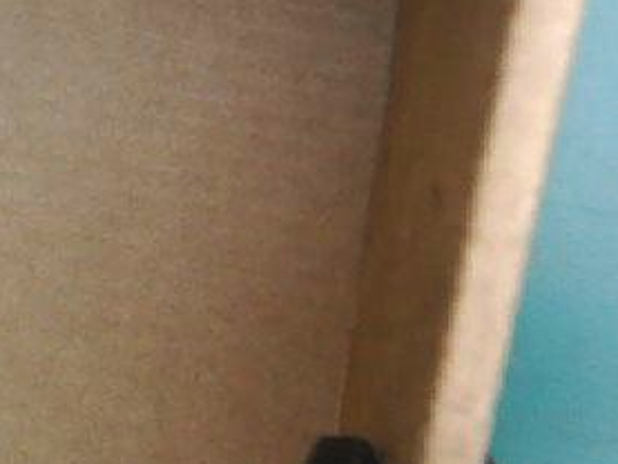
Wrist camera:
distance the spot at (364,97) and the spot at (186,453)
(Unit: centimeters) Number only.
6.1

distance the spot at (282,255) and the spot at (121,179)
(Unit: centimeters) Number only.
2.6

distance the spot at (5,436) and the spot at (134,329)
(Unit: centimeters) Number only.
2.6

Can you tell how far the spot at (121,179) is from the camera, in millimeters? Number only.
166

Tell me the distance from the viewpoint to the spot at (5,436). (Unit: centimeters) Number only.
17.3

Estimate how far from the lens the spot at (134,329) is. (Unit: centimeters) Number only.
16.9

